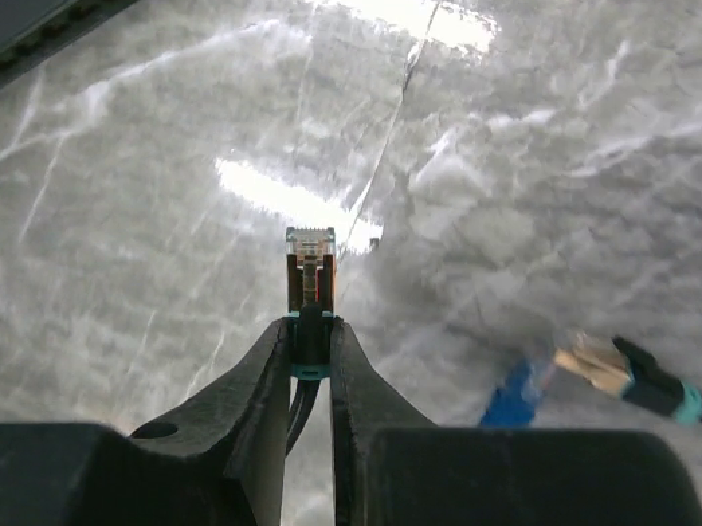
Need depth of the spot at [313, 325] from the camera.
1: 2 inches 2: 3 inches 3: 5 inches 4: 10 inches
3: 5 inches
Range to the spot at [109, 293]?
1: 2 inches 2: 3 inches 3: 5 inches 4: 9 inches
4: 9 inches
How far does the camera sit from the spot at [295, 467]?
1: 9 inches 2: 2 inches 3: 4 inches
1: 9 inches
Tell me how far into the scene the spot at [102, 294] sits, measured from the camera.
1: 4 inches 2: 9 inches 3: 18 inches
2: 9 inches
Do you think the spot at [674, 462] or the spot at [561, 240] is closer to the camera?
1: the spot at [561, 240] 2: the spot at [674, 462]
2: the spot at [674, 462]
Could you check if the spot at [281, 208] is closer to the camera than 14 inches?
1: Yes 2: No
1: Yes
